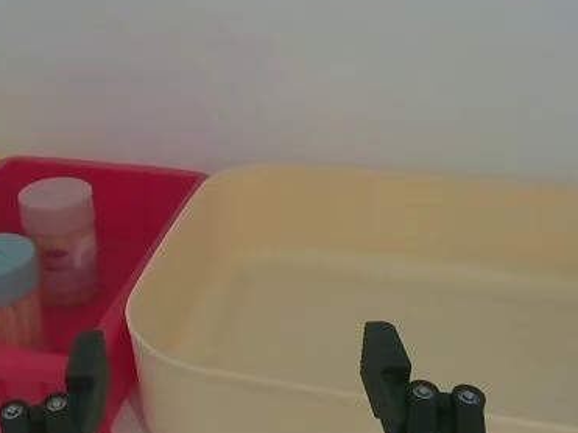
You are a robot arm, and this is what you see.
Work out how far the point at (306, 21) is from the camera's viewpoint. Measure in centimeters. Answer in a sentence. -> The camera is separated from the point at (306, 21) by 43.2 centimetres.
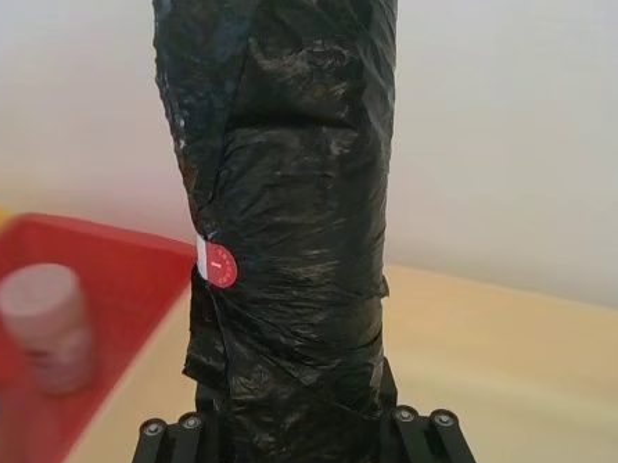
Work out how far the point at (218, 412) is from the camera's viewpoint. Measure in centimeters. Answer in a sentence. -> The camera is separated from the point at (218, 412) by 13.6 centimetres.
